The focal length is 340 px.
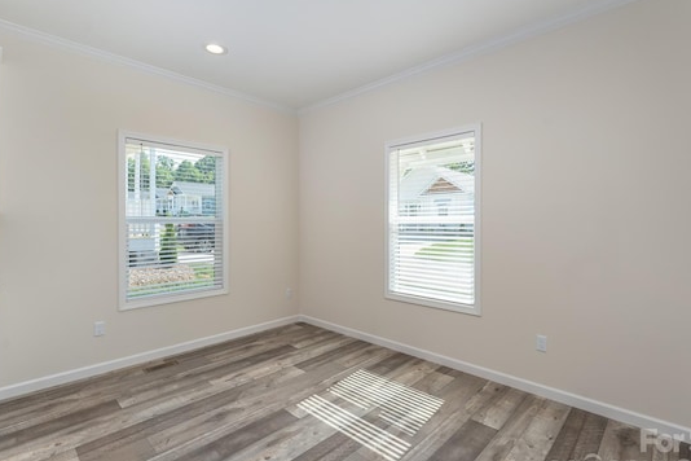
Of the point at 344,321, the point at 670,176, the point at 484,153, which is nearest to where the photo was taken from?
the point at 670,176

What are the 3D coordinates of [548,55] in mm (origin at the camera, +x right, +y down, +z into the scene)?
(1550, -1339, 2557)

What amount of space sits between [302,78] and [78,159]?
2.16m

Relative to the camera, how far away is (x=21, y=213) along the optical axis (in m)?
2.80

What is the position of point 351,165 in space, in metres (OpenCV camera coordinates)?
(0.08, -0.77, 4.06)

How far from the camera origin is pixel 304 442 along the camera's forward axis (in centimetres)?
216

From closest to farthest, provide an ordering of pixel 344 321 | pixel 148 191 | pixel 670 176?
pixel 670 176
pixel 148 191
pixel 344 321

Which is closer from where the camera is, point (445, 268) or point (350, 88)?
point (445, 268)

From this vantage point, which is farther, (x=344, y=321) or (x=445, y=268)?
(x=344, y=321)

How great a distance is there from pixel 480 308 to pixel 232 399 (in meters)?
2.15

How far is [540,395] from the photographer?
2.60m

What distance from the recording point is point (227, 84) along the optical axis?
12.5 feet

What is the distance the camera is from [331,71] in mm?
3487

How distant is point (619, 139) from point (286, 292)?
12.5 ft

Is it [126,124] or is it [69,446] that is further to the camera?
[126,124]

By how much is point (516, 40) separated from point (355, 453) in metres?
3.20

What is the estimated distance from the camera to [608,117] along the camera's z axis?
228cm

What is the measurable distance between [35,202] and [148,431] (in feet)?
6.61

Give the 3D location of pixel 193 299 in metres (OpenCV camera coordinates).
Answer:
(-1.62, 0.74, 3.77)

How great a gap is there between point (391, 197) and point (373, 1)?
183cm

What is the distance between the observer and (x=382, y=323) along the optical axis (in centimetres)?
378

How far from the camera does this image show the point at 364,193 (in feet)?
12.9

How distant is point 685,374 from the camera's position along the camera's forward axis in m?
2.01
